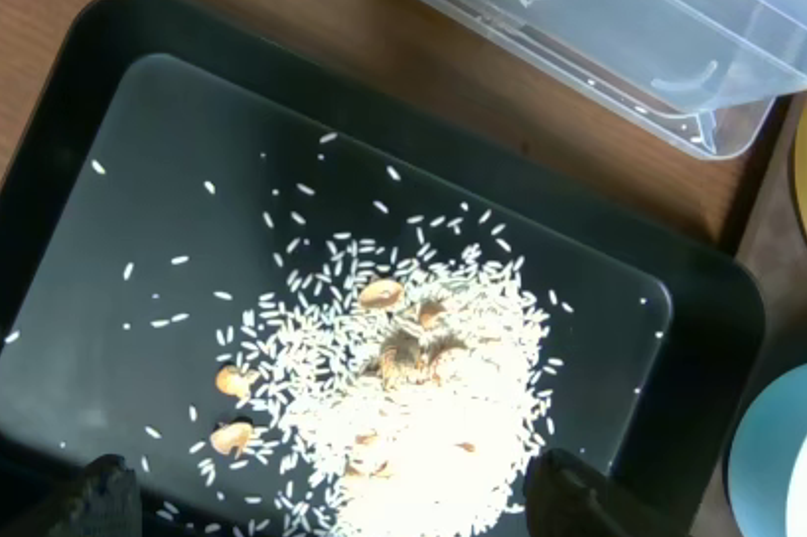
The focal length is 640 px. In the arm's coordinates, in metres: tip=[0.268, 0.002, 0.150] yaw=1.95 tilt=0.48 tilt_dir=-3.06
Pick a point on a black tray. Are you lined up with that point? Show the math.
Black tray: at (178, 101)
Spot straight below the gripper: (262, 347)
Offset right in the picture ≈ -0.033 m
Offset up in the picture ≈ 0.094 m
Picture right, in the arm's axes = (cos(yaw), sin(yaw)) = (cos(1.95), sin(1.95)) = (-0.370, 0.929)
Picture up, in the arm's axes = (-sin(yaw), cos(yaw)) = (-0.929, -0.370)
Move = offset right · picture right + offset up · picture up = -0.033 · (-0.370, 0.929) + 0.094 · (-0.929, -0.370) = (-0.075, -0.065) m
Target = tip + move = (0.268, 0.002) + (-0.075, -0.065) = (0.193, -0.063) m
Length of the move = √((-0.075)² + (-0.065)²) = 0.099 m
Lined up (within 0.02 m)? 0.099 ≥ 0.02, so no
